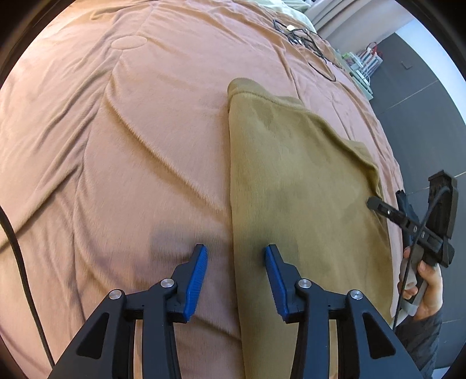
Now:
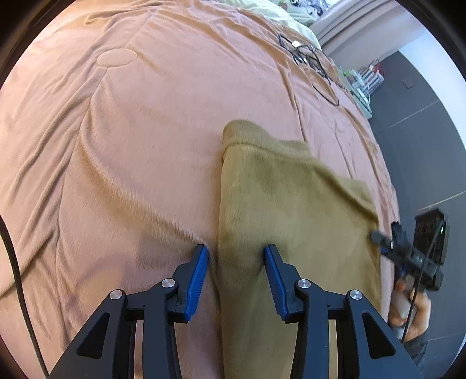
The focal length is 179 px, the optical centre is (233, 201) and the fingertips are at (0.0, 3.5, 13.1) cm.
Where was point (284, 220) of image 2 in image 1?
[286, 156]
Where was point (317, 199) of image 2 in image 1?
[316, 144]
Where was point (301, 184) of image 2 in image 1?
[300, 128]
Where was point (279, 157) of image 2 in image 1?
[276, 104]
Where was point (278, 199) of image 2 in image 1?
[279, 137]
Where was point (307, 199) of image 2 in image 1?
[307, 143]
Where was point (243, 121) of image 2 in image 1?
[244, 78]
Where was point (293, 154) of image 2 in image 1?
[288, 104]
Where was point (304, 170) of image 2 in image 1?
[300, 117]
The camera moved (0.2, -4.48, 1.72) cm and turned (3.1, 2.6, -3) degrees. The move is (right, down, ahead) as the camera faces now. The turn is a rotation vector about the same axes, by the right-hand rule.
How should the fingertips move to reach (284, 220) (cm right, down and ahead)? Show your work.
In image 1: (286, 156)
Lens distortion: small
Corrected for the turn = (286, 156) rotated by (-3.1, -2.6, 3) degrees = (279, 169)
Disparity in y = 169 - 220 = -51 px
Pixels from centre = 169 - 201 = -32 px
Depth = (focal length * move down - pixels from centre * move ahead) / disparity = (179 * (-4.48) - (-32) * 1.72) / (-51) = (-801.92 - (-55.04)) / (-51) = -746.88 / (-51) = 14.6 cm
Right of the camera ≈ 4.4 cm
Down from the camera ≈ 1.6 cm
From the fingertips = (right, down, depth) - fingertips = (4.4, 1.6, 14.6) - (0.0, 3.5, 13.1) = (4.4, -1.9, 1.5) cm
Between the fingers? no
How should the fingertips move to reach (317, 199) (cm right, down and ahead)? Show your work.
In image 1: (316, 144)
Lens distortion: too large to triangulate
Depth by eye ≈ 17.4 cm
Right of the camera ≈ 8.9 cm
Down from the camera ≈ -0.2 cm
From the fingertips = (right, down, depth) - fingertips = (8.9, -0.2, 17.4) - (0.0, 3.5, 13.1) = (8.9, -3.7, 4.3) cm
Between the fingers? no
